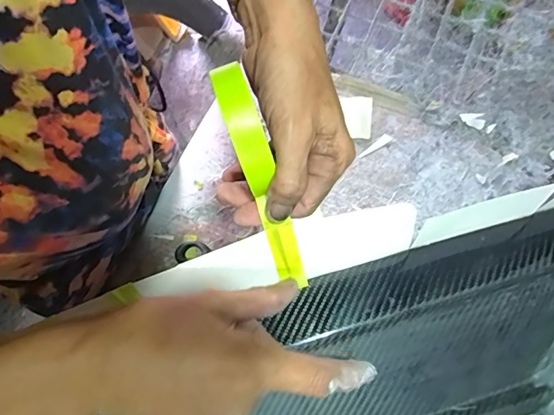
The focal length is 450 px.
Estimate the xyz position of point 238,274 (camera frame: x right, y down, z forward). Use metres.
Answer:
(-0.026, 0.045, 0.297)

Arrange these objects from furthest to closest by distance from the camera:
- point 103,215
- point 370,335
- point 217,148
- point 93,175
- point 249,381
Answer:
point 217,148 > point 103,215 > point 93,175 > point 370,335 > point 249,381

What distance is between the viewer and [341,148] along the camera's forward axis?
0.26 meters

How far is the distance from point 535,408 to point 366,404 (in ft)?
0.40

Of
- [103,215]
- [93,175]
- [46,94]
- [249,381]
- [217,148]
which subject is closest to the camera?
[249,381]

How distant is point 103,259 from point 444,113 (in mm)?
544

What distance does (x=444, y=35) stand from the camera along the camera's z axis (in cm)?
74.0

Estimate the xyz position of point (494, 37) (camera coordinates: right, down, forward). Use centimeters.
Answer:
(35.8, -28.1, 73.5)

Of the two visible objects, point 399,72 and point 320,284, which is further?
point 399,72

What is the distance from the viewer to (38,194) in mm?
316

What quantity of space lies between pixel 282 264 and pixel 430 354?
0.13 metres

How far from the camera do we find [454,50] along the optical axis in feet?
2.44

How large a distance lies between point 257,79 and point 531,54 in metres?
0.66

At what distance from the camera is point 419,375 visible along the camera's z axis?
1.064 feet

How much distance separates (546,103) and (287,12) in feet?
2.02

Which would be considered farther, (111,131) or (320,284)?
(111,131)

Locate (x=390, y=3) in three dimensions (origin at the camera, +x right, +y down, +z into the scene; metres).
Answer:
(0.197, -0.355, 0.775)

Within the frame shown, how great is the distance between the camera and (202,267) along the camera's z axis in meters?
0.28

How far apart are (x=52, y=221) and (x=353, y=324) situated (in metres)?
0.25

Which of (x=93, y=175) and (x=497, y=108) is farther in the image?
(x=497, y=108)

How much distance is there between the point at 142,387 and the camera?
225 millimetres

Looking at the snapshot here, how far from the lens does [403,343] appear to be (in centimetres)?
32.5

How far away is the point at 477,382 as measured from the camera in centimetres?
32.5
